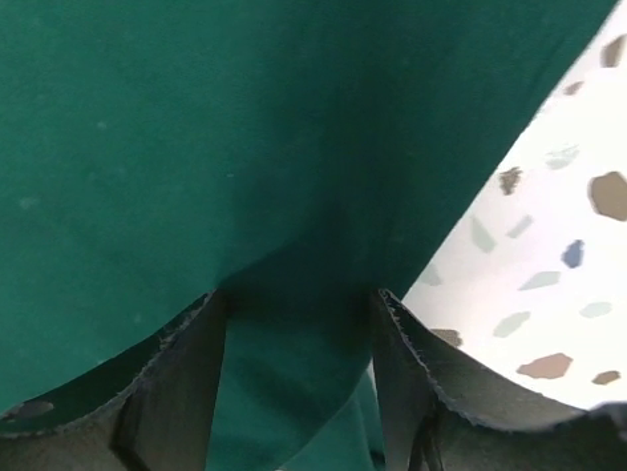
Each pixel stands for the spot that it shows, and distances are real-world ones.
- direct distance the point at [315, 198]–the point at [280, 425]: 0.080m
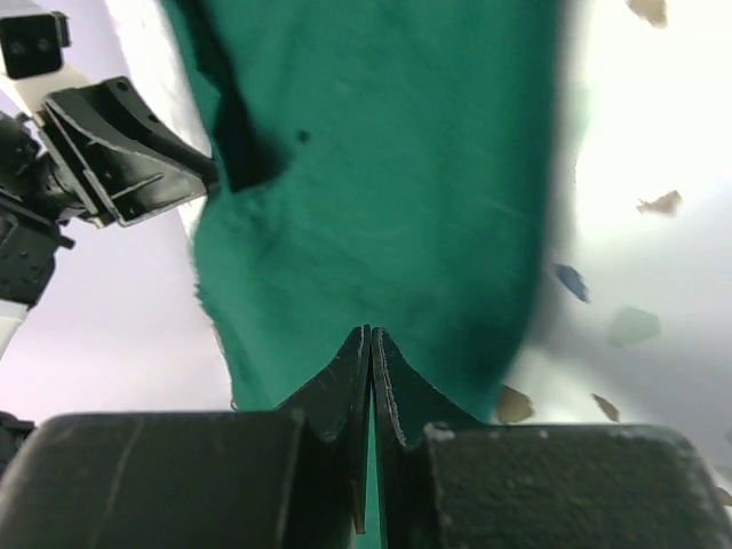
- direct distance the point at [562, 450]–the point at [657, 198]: 0.077m
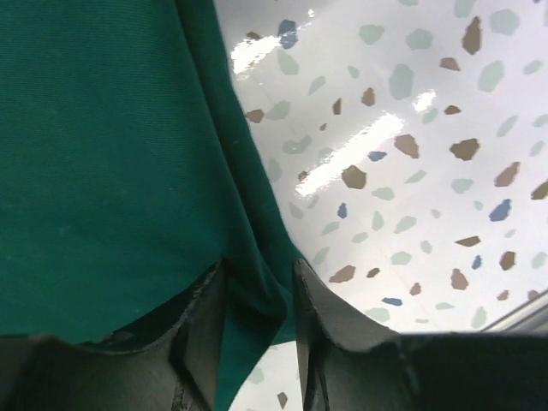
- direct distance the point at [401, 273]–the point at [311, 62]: 0.163m
